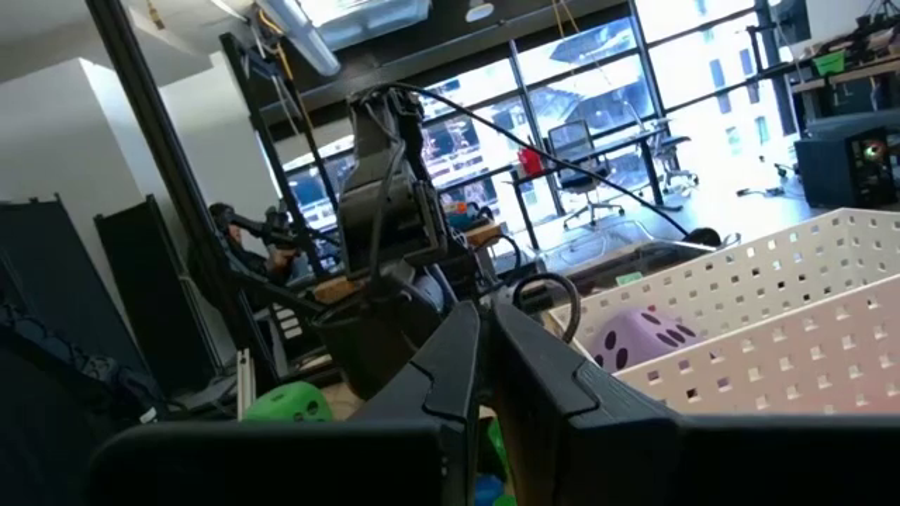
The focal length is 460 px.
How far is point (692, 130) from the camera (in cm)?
414.8
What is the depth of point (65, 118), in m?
2.99
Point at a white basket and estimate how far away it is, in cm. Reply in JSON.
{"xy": [792, 295], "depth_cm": 41.7}
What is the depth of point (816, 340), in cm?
27.3
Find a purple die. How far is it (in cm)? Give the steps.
Position in the image: (639, 336)
Endpoints: (590, 352), (675, 322)
Span in pixels = √((675 − 590)² + (352 − 322)²) = 90 px
Actual span ≈ 7.2 cm
Depth = focal length × actual span / span in pixels = 460 × 7.2 / 90 = 36.8 cm
